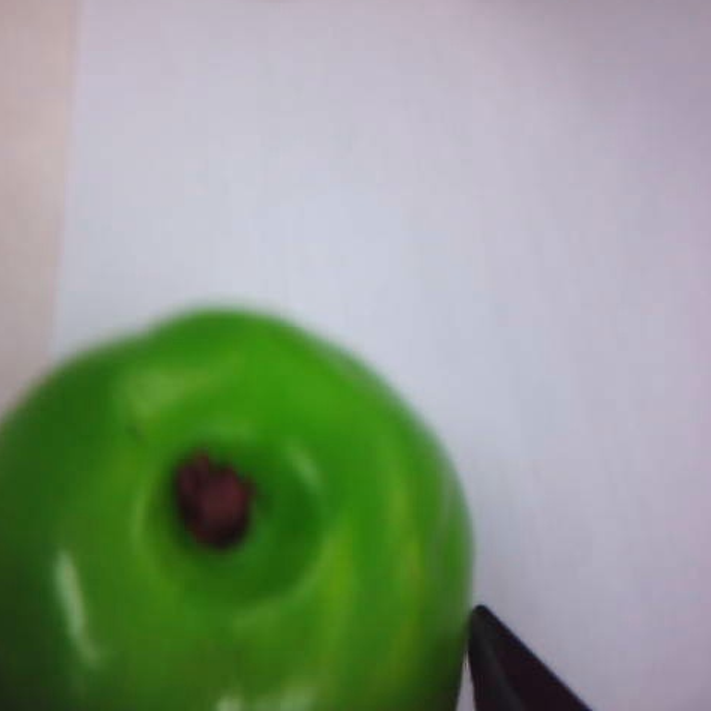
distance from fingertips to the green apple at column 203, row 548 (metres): 0.024
